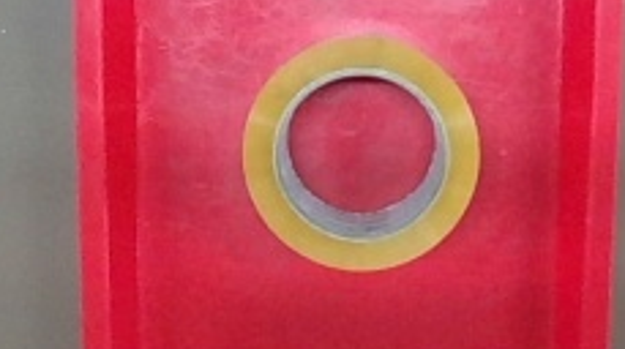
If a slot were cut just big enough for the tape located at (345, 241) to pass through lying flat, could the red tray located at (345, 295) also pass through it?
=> no
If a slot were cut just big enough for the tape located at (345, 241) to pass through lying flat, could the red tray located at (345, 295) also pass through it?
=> no
